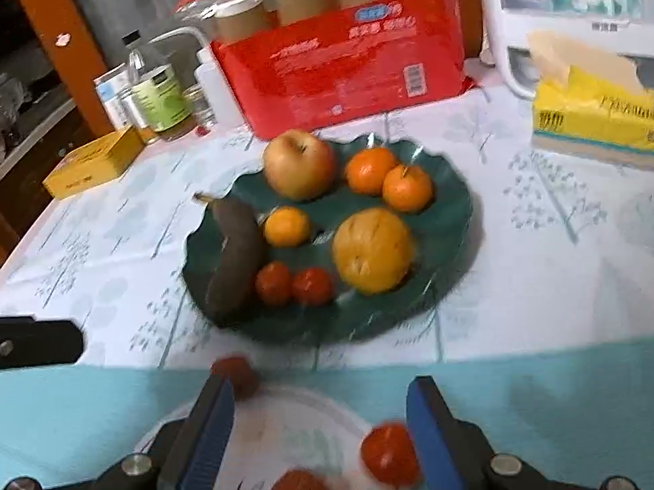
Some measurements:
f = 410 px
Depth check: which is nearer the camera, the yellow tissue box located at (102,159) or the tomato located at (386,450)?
the tomato
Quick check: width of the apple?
67 mm
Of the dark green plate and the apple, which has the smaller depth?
the dark green plate
